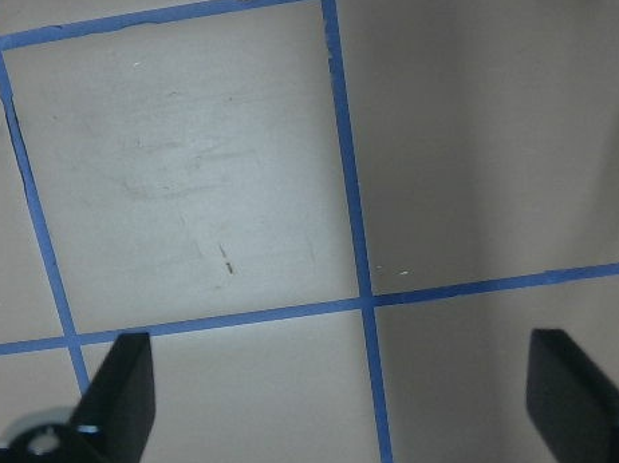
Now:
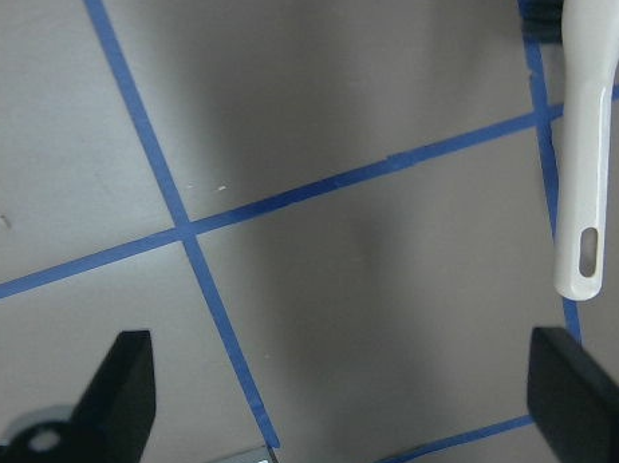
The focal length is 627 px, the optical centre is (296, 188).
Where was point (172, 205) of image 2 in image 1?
[361, 279]
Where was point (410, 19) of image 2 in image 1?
[585, 166]
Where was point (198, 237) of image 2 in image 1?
[376, 309]
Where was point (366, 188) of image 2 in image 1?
[521, 293]
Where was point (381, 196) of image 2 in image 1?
[532, 302]
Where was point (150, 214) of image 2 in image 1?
[342, 283]
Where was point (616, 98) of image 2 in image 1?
out of view
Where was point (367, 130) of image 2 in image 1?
[532, 247]
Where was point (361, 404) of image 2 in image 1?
out of view
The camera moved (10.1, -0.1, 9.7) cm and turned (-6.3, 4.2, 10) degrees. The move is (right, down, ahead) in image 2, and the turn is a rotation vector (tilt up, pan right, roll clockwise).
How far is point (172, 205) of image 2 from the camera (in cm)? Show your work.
Same point in image 1: (361, 279)
Lens distortion: small
Corrected for the turn = (361, 279) rotated by (6.3, -4.2, -10) degrees = (323, 201)
Disparity in x = 323 - 172 = 151 px
Pixels from centre = 323 - 296 = 27 px
Depth = (focal length * move right - pixels from centre * move ahead) / disparity = (627 * 10.1 - 27 * 9.7) / 151 = (6332.7 - 261.9) / 151 = 6070.8 / 151 = 40.2 cm
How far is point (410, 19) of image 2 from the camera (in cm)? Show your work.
Same point in image 1: (585, 166)
Lens distortion: small
Corrected for the turn = (585, 166) rotated by (6.3, -4.2, -10) degrees = (521, 53)
Disparity in x = 521 - 410 = 111 px
Pixels from centre = 521 - 296 = 225 px
Depth = (focal length * move right - pixels from centre * move ahead) / disparity = (627 * 10.1 - 225 * 9.7) / 111 = (6332.7 - 2182.5) / 111 = 4150.2 / 111 = 37.4 cm
